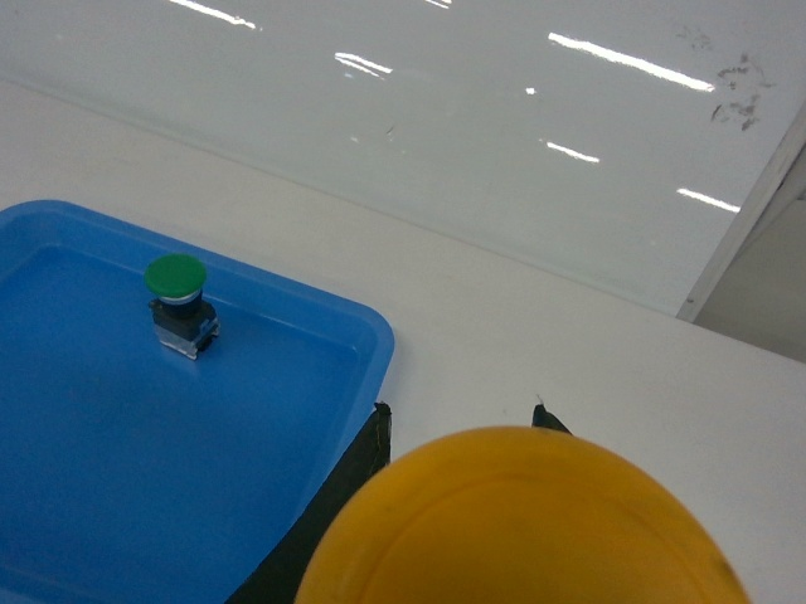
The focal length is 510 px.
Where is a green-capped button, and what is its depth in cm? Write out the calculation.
Position in the image: (174, 276)
Edge pixels: (145, 276), (205, 276)
Apparent size = 205 − 145 = 60 px
Physical size ≈ 3.6 cm
Distance from the camera = focal length × physical size ÷ apparent size = 510 × 3.6 ÷ 60 = 30.6 cm
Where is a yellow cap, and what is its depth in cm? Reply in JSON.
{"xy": [491, 515], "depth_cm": 6.5}
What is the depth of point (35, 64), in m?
0.557
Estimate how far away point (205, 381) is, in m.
0.363
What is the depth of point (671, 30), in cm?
43.8
